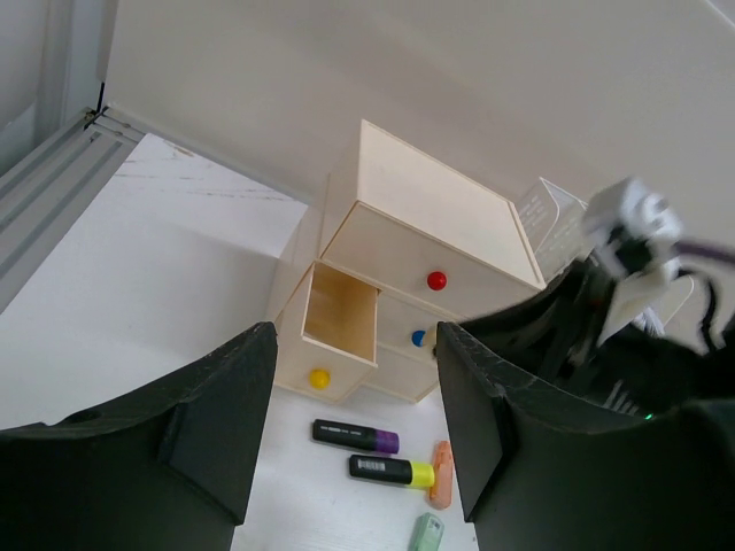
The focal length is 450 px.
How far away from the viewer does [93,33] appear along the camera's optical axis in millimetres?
607

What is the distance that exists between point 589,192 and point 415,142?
1.069ft

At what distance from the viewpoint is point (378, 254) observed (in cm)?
42.6

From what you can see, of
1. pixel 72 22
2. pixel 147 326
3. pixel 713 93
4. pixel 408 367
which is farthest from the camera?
pixel 713 93

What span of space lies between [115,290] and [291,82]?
38.9cm

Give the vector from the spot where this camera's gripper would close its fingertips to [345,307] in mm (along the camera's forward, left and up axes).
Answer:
(345, 22, -11)

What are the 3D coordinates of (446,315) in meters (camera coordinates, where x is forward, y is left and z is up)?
(0.480, -0.080, -0.035)

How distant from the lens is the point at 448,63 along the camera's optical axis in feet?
2.108

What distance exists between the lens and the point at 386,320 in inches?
19.27

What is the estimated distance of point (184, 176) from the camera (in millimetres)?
659

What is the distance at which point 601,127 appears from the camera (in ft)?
2.313

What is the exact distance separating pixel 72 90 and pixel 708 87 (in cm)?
92.1

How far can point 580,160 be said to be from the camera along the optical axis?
29.30 inches

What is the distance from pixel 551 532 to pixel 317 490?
0.436 meters

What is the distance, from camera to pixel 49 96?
2.241ft

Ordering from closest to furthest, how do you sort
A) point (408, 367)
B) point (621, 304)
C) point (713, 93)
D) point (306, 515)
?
1. point (621, 304)
2. point (306, 515)
3. point (408, 367)
4. point (713, 93)

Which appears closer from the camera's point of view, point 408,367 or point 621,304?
point 621,304

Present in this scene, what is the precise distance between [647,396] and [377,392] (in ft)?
1.212

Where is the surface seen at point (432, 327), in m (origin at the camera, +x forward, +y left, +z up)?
(0.498, -0.068, -0.050)

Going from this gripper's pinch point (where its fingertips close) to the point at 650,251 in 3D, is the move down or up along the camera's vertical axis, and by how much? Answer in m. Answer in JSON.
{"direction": "up", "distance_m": 0.031}

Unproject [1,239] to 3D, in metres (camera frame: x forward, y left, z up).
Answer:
(0.455, 0.378, 0.044)

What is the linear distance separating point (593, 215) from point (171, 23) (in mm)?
631

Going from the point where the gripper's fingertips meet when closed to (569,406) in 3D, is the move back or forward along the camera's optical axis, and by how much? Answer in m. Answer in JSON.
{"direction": "back", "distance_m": 0.073}

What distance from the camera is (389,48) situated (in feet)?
2.066

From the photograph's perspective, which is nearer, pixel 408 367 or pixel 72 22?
pixel 408 367

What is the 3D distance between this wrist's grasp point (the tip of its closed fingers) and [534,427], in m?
0.091

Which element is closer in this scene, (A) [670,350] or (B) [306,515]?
(A) [670,350]
